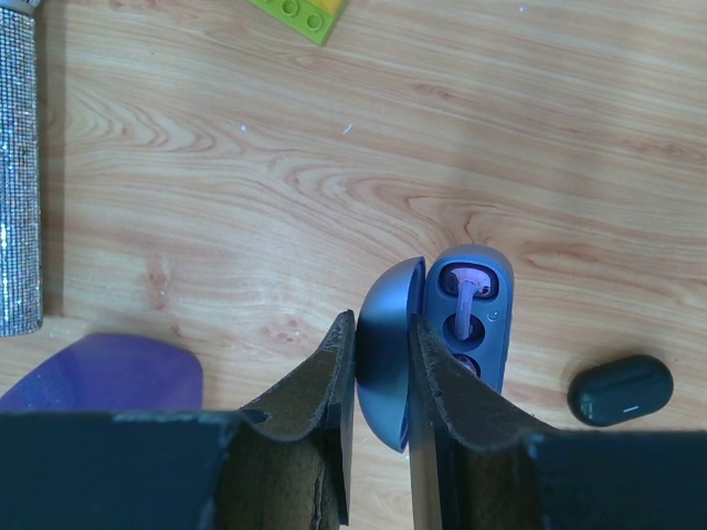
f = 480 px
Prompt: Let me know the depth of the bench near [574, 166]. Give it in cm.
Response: around 29 cm

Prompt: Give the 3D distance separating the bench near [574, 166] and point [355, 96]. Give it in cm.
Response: around 14 cm

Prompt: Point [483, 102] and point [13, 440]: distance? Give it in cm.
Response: around 30 cm

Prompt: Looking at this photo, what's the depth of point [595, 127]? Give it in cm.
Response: around 28 cm

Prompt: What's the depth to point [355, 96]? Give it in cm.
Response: around 29 cm

